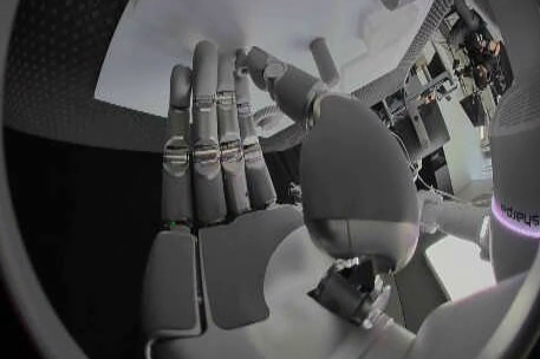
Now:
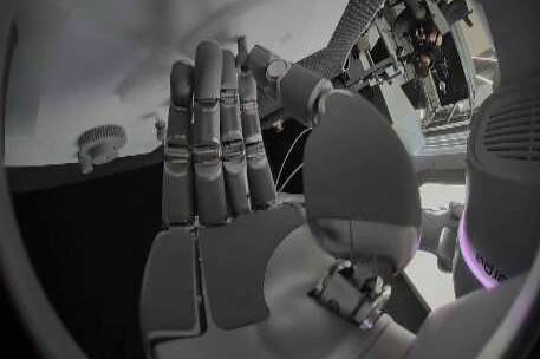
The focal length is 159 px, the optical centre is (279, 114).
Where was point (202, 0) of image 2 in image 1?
[358, 36]
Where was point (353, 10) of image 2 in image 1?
[417, 36]
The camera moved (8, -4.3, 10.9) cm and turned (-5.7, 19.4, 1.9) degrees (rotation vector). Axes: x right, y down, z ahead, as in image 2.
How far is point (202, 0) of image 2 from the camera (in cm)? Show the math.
In image 1: (358, 36)
Lens distortion: too large to triangulate
Estimated depth: about 8.0 cm
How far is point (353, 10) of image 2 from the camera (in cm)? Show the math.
In image 1: (417, 36)
Lens distortion: too large to triangulate
Estimated depth: about 18.9 cm
